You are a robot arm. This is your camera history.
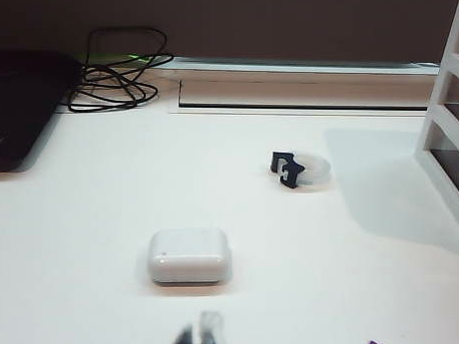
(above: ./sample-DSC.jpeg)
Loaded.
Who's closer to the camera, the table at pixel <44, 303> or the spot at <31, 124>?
The table at pixel <44, 303>.

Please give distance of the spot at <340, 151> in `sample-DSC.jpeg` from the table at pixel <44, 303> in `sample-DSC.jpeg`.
About 12.4 in.

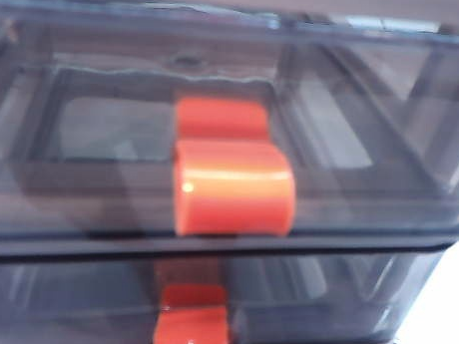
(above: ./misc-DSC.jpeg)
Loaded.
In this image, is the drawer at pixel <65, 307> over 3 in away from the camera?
Yes.

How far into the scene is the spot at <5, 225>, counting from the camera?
About 3.8 in.

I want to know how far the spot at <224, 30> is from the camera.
About 3.2 in.

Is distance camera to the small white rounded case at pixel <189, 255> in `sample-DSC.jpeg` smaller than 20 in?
Yes.

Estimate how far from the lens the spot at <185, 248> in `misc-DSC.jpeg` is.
About 4.2 in.

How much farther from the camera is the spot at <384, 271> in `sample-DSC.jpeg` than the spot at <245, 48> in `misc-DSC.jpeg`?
9.5 in.

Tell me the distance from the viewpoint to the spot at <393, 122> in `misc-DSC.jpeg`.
About 3.8 in.

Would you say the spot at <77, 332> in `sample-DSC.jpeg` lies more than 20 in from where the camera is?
No.

